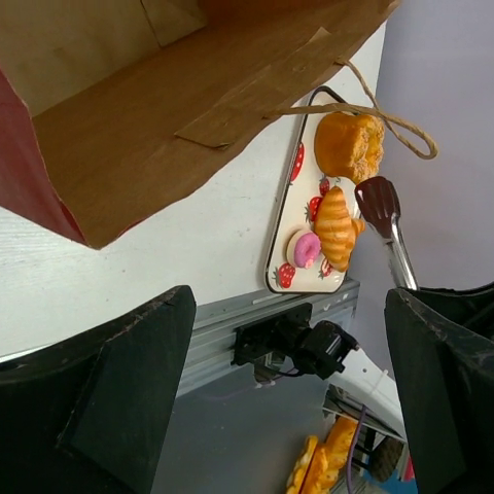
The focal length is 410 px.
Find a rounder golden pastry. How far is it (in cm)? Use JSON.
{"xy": [349, 144], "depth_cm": 66.2}
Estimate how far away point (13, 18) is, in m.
0.331
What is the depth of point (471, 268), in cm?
79.7
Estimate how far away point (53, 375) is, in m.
0.068
